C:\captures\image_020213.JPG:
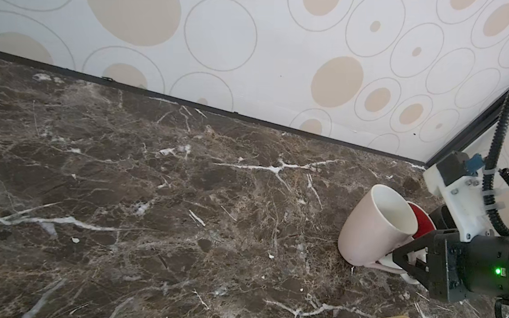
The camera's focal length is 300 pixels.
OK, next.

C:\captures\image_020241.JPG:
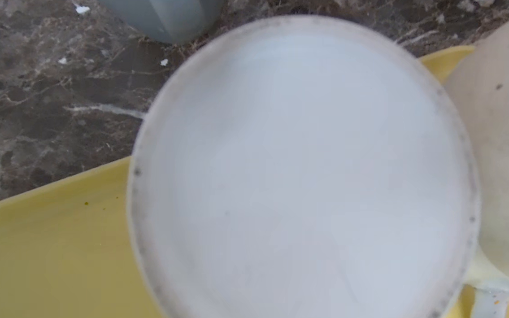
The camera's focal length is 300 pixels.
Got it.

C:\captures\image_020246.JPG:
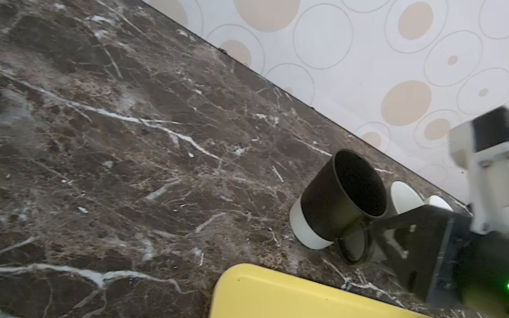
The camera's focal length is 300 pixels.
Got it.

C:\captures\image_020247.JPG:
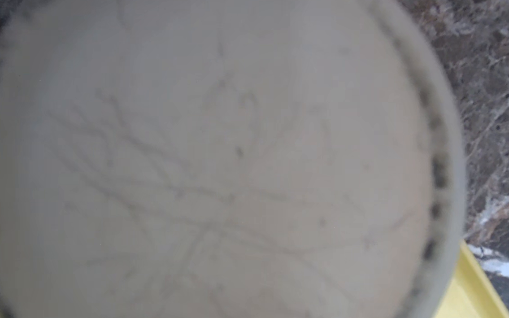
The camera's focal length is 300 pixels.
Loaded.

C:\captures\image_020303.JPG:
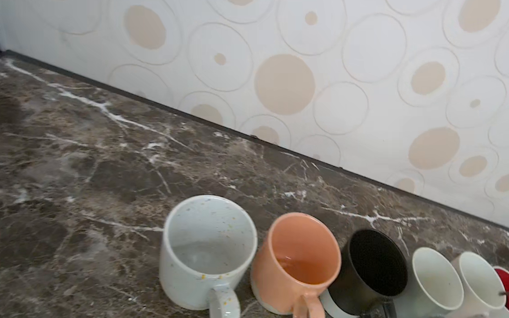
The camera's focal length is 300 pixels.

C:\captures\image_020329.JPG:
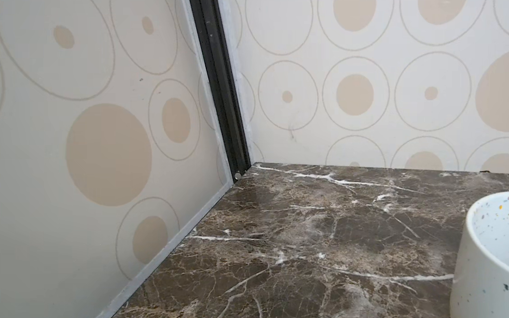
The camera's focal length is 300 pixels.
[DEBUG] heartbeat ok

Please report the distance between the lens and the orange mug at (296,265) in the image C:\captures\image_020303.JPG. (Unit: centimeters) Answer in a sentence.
The depth is 40.1 cm.

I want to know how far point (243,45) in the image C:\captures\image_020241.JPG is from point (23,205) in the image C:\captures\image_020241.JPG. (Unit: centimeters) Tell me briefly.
Around 15.2 cm, point to point.

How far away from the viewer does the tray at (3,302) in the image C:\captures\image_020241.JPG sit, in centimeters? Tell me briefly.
16.2 cm.

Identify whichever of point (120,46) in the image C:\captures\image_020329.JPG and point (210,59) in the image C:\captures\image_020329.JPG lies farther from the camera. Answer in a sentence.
Point (210,59) in the image C:\captures\image_020329.JPG, it's more distant.

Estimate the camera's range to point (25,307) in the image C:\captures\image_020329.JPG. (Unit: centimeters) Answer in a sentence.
The camera is 29.5 cm from point (25,307) in the image C:\captures\image_020329.JPG.

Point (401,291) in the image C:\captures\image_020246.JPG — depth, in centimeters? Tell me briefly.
40.9 cm, roughly.

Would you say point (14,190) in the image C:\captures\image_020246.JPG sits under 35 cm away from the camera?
yes

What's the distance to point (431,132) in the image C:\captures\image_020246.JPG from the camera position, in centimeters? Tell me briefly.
Looks like 64.4 cm.

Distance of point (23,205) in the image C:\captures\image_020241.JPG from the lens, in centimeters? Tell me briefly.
Close to 16.5 cm.

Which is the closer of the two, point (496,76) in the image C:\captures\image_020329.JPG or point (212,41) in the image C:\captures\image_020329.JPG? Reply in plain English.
Point (496,76) in the image C:\captures\image_020329.JPG, by the look of it.

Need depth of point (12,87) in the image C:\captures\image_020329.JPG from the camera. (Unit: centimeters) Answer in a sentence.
The depth is 29.9 cm.

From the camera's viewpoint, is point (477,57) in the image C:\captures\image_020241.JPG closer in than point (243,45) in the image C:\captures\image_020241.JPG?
no

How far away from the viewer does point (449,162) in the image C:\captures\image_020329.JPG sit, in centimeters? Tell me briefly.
Depth: 42.9 cm.

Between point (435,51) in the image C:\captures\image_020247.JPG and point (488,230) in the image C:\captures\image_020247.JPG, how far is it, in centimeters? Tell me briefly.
About 8.1 cm.

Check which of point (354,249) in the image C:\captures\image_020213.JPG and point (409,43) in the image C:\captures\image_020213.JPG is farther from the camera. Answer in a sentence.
That would be point (409,43) in the image C:\captures\image_020213.JPG.

